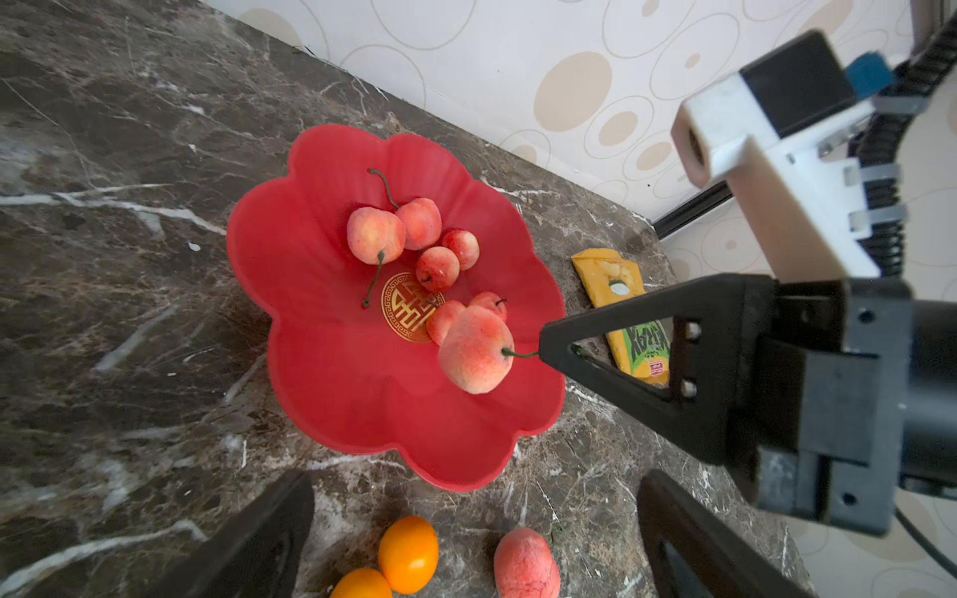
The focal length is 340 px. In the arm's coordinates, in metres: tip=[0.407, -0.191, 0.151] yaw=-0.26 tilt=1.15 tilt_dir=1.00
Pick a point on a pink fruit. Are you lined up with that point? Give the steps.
Pink fruit: at (526, 569)
Going straight down, the gripper lands at: (333, 512)
Offset right in the image ≈ 0.114 m
Offset up in the image ≈ -0.028 m
Image right, in the arm's axes = (cos(yaw), sin(yaw)) = (cos(-0.26), sin(-0.26)) = (0.966, -0.257)
Image up, in the arm's axes = (-sin(yaw), cos(yaw)) = (0.257, 0.966)
Move = offset right × image right + offset up × image up = 0.114 × (0.966, -0.257) + (-0.028) × (0.257, 0.966) = (0.103, -0.056) m
New position = tip + move = (0.407, -0.191) + (0.103, -0.056) = (0.510, -0.247) m
Distance to move = √(0.103² + (-0.056)²) = 0.117 m
Lined up (within 0.02 m)? 0.117 ≥ 0.02, so no
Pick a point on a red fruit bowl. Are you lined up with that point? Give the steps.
Red fruit bowl: at (367, 393)
Going straight down, the gripper lands at: (333, 512)
Offset right in the image ≈ 0.002 m
Offset up in the image ≈ 0.061 m
Image right, in the arm's axes = (cos(yaw), sin(yaw)) = (cos(-0.26), sin(-0.26)) = (0.966, -0.257)
Image up, in the arm's axes = (-sin(yaw), cos(yaw)) = (0.257, 0.966)
Move = offset right × image right + offset up × image up = 0.002 × (0.966, -0.257) + 0.061 × (0.257, 0.966) = (0.018, 0.058) m
New position = tip + move = (0.407, -0.191) + (0.018, 0.058) = (0.425, -0.133) m
Distance to move = √(0.018² + 0.058²) = 0.061 m
Lined up (within 0.02 m)? 0.061 ≥ 0.02, so no
